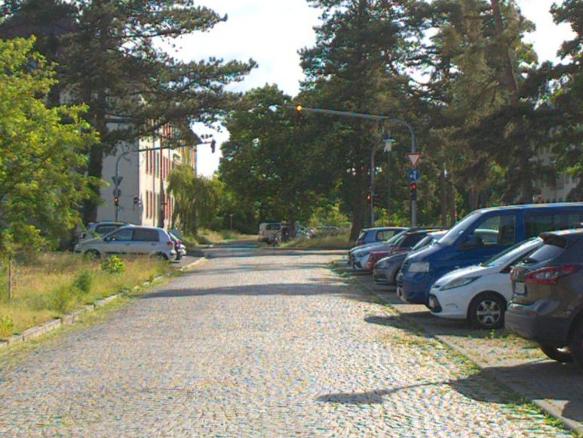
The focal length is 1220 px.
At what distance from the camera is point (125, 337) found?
1756cm

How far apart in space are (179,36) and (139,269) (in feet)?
109

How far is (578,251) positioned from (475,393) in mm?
2423

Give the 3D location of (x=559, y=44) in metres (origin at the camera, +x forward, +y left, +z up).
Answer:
(47.79, -10.52, 6.54)

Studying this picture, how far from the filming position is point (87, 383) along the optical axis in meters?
12.2

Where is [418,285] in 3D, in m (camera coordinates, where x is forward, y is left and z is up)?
(22.20, -2.31, -1.15)

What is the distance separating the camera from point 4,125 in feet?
138

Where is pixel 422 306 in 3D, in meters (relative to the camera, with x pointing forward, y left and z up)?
(24.81, -2.67, -1.70)

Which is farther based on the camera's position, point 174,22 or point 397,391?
point 174,22

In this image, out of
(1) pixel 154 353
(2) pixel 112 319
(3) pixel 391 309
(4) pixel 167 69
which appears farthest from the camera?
(4) pixel 167 69

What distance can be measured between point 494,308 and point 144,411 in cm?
1027

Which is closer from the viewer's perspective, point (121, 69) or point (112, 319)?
point (112, 319)

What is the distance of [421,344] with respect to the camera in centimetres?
1711

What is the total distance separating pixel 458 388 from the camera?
1210cm

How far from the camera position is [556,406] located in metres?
10.9

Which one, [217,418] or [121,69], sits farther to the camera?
[121,69]

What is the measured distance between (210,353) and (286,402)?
4.17 m

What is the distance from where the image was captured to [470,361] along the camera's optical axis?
14892 millimetres

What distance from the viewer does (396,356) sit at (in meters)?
14.9

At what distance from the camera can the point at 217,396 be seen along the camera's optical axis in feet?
36.5

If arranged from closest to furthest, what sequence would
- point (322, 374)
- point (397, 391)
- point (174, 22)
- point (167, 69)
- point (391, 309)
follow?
point (397, 391)
point (322, 374)
point (391, 309)
point (174, 22)
point (167, 69)

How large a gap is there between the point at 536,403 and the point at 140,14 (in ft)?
186

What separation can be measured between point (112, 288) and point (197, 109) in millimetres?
37052
